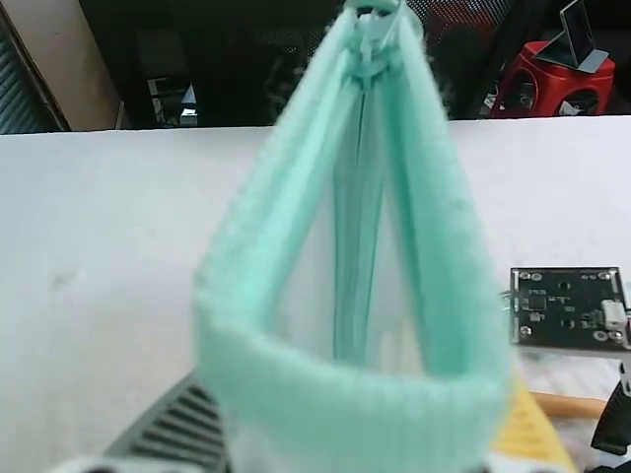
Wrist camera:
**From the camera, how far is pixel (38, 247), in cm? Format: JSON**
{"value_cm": 34.8}

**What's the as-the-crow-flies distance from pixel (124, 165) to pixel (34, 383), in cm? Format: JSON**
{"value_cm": 23.1}

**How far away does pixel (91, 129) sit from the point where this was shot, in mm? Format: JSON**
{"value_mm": 1047}

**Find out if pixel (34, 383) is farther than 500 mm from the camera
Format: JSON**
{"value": false}

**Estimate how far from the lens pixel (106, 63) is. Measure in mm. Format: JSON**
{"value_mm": 1222}

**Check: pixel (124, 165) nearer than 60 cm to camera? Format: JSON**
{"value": true}

